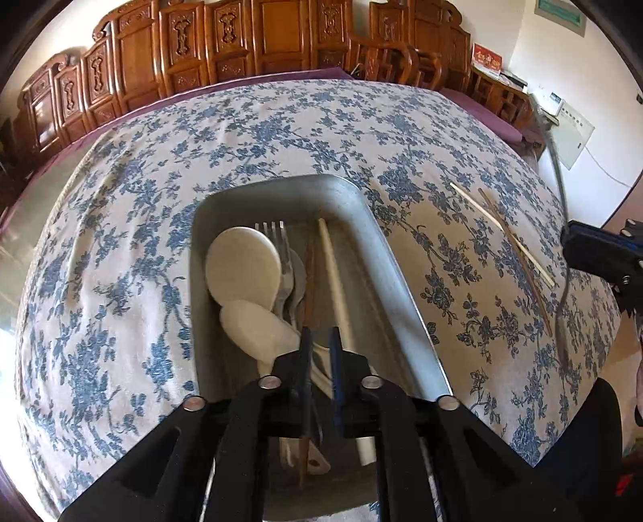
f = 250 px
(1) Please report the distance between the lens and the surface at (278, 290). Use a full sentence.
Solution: Measured from the camera, the surface at (278, 290) is 16.2cm away.
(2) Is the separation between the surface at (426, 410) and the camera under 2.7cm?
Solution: Nope
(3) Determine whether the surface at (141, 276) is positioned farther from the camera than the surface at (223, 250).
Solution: Yep
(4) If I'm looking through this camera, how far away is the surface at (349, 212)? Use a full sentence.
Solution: The photo places the surface at (349, 212) at a depth of 19.7cm.
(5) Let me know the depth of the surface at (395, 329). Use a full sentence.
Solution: Seen from the camera, the surface at (395, 329) lies at a depth of 16.4cm.
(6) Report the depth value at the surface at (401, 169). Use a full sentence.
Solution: The surface at (401, 169) appears at a camera distance of 28.6cm.
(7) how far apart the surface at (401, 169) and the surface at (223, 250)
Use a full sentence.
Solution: The real-world distance between the surface at (401, 169) and the surface at (223, 250) is approximately 24.2cm.
